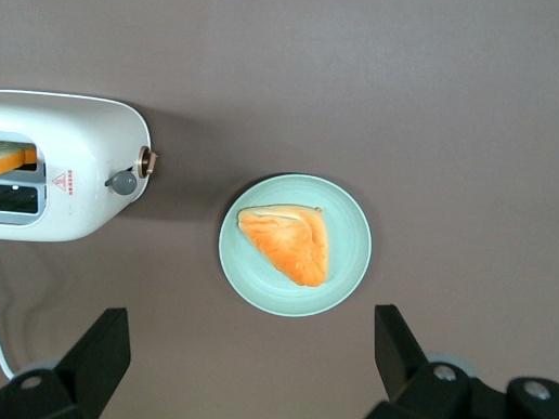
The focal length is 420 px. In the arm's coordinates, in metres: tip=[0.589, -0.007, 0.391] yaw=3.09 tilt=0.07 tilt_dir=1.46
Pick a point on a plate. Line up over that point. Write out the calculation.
Plate: at (254, 278)
Going straight down, the gripper lands at: (276, 141)
Error right in the picture ≈ -0.036 m
Error up in the picture ≈ -0.189 m
Picture right, in the arm's axes = (cos(yaw), sin(yaw)) = (cos(3.09), sin(3.09)) = (-0.999, 0.052)
Picture up, in the arm's axes = (-sin(yaw), cos(yaw)) = (-0.052, -0.999)
Move = error right × picture right + error up × picture up = -0.036 × (-0.999, 0.052) + (-0.189) × (-0.052, -0.999) = (0.046, 0.187) m
New position = tip + move = (0.589, -0.007) + (0.046, 0.187) = (0.635, 0.180) m
Length of the move = √(0.046² + 0.187²) = 0.193 m
Lined up before moving (within 0.02 m)? 0.193 ≥ 0.02, so no
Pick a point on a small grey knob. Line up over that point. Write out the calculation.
Small grey knob: at (124, 183)
Going straight down, the gripper lands at: (276, 141)
Error right in the picture ≈ -0.144 m
Error up in the picture ≈ -0.014 m
Picture right, in the arm's axes = (cos(yaw), sin(yaw)) = (cos(3.09), sin(3.09)) = (-0.999, 0.052)
Picture up, in the arm's axes = (-sin(yaw), cos(yaw)) = (-0.052, -0.999)
Move = error right × picture right + error up × picture up = -0.144 × (-0.999, 0.052) + (-0.014) × (-0.052, -0.999) = (0.145, 0.006) m
New position = tip + move = (0.589, -0.007) + (0.145, 0.006) = (0.734, -0.001) m
Length of the move = √(0.145² + 0.006²) = 0.145 m
Lined up before moving (within 0.02 m)? 0.145 ≥ 0.02, so no
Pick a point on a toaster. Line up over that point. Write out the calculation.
Toaster: at (93, 167)
Going straight down, the gripper lands at: (276, 141)
Error right in the picture ≈ -0.167 m
Error up in the picture ≈ 0.004 m
Picture right, in the arm's axes = (cos(yaw), sin(yaw)) = (cos(3.09), sin(3.09)) = (-0.999, 0.052)
Picture up, in the arm's axes = (-sin(yaw), cos(yaw)) = (-0.052, -0.999)
Move = error right × picture right + error up × picture up = -0.167 × (-0.999, 0.052) + 0.004 × (-0.052, -0.999) = (0.167, -0.013) m
New position = tip + move = (0.589, -0.007) + (0.167, -0.013) = (0.756, -0.020) m
Length of the move = √(0.167² + (-0.013)²) = 0.168 m
Lined up before moving (within 0.02 m)? 0.168 ≥ 0.02, so no
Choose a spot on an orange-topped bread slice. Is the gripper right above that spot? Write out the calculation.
Orange-topped bread slice: at (288, 232)
Going straight down, the gripper lands at: (276, 141)
Error right in the picture ≈ 0.013 m
Error up in the picture ≈ -0.108 m
Picture right, in the arm's axes = (cos(yaw), sin(yaw)) = (cos(3.09), sin(3.09)) = (-0.999, 0.052)
Picture up, in the arm's axes = (-sin(yaw), cos(yaw)) = (-0.052, -0.999)
Move = error right × picture right + error up × picture up = 0.013 × (-0.999, 0.052) + (-0.108) × (-0.052, -0.999) = (-0.007, 0.109) m
New position = tip + move = (0.589, -0.007) + (-0.007, 0.109) = (0.582, 0.102) m
Length of the move = √((-0.007)² + 0.109²) = 0.109 m
Lined up (within 0.02 m)? 0.109 ≥ 0.02, so no
